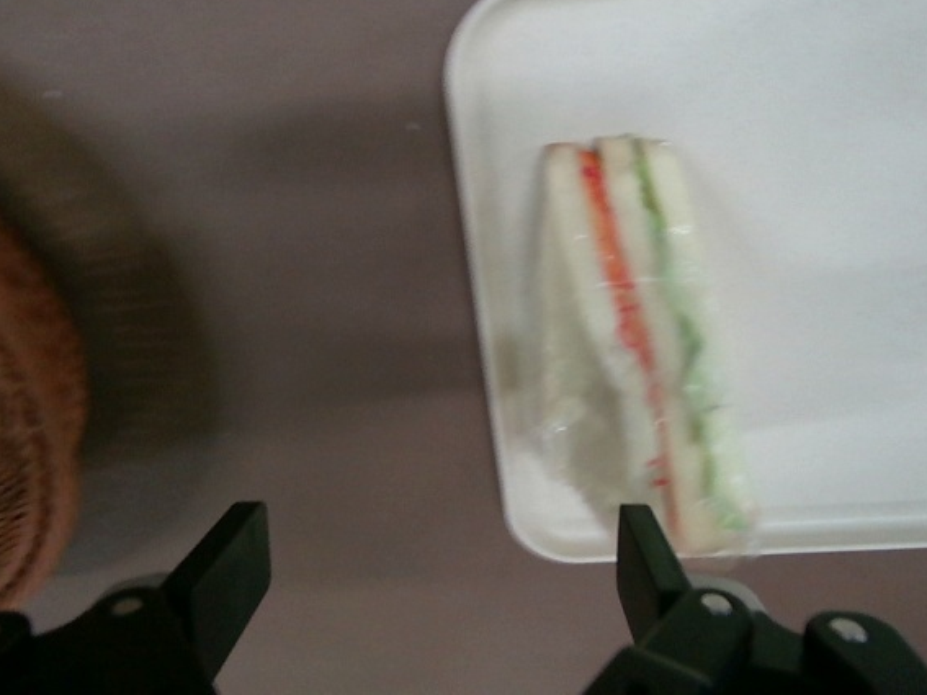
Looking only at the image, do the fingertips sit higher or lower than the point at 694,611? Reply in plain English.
The fingertips are higher in the image.
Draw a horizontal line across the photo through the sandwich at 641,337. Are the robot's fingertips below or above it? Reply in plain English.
The robot's fingertips appear below the sandwich at 641,337 in the photo.
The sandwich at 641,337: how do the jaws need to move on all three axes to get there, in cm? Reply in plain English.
6.3 cm to the right, 3.4 cm up and 6.1 cm forward to get there.
